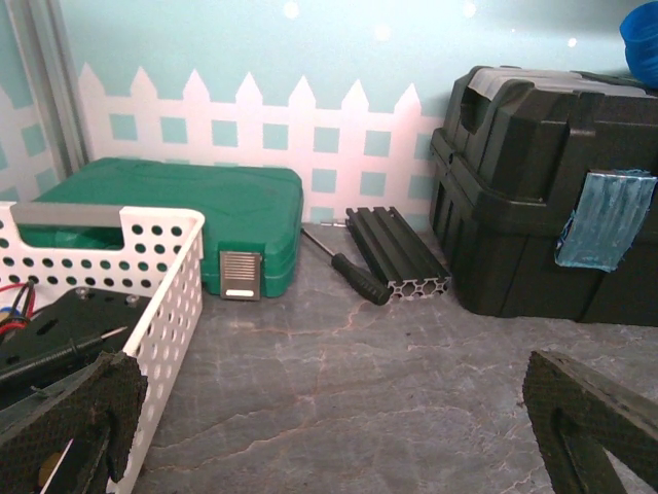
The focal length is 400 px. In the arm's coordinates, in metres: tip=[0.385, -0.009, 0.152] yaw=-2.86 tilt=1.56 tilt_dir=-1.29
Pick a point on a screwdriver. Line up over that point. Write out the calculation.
Screwdriver: pixel (366, 285)
Spot straight below the gripper: below the picture
Gap right in the picture ≈ 0.029 m
Gap up in the picture ≈ 0.243 m
Picture right, in the arm's axes = (cos(yaw), sin(yaw)) = (cos(-2.86), sin(-2.86)) = (-0.961, -0.278)
Picture up, in the arm's axes = (-sin(yaw), cos(yaw)) = (0.278, -0.961)
Move = gap right · picture right + gap up · picture up = 0.029 · (-0.961, -0.278) + 0.243 · (0.278, -0.961) = (0.040, -0.242) m
Goal = tip + move = (0.385, -0.009) + (0.040, -0.242) = (0.425, -0.251) m
Length of the move = √(0.040² + (-0.242)²) = 0.245 m
Lined up before the move (within 0.02 m)? 0.245 ≥ 0.02, so no
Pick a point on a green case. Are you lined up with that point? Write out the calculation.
Green case: pixel (250, 206)
Spot straight below the gripper: below the picture
Gap right in the picture ≈ -0.087 m
Gap up in the picture ≈ 0.307 m
Picture right, in the arm's axes = (cos(yaw), sin(yaw)) = (cos(-2.86), sin(-2.86)) = (-0.961, -0.278)
Picture up, in the arm's axes = (-sin(yaw), cos(yaw)) = (0.278, -0.961)
Move = gap right · picture right + gap up · picture up = -0.087 · (-0.961, -0.278) + 0.307 · (0.278, -0.961) = (0.169, -0.271) m
Goal = tip + move = (0.385, -0.009) + (0.169, -0.271) = (0.554, -0.280) m
Length of the move = √(0.169² + (-0.271)²) = 0.319 m
Lined up (within 0.02 m)? 0.319 ≥ 0.02, so no
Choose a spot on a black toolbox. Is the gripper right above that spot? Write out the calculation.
Black toolbox: pixel (521, 141)
Spot straight below the gripper: below the picture
Gap right in the picture ≈ 0.125 m
Gap up in the picture ≈ 0.213 m
Picture right, in the arm's axes = (cos(yaw), sin(yaw)) = (cos(-2.86), sin(-2.86)) = (-0.961, -0.278)
Picture up, in the arm's axes = (-sin(yaw), cos(yaw)) = (0.278, -0.961)
Move = gap right · picture right + gap up · picture up = 0.125 · (-0.961, -0.278) + 0.213 · (0.278, -0.961) = (-0.061, -0.239) m
Goal = tip + move = (0.385, -0.009) + (-0.061, -0.239) = (0.324, -0.248) m
Length of the move = √((-0.061)² + (-0.239)²) = 0.247 m
Lined up (within 0.02 m)? 0.247 ≥ 0.02, so no
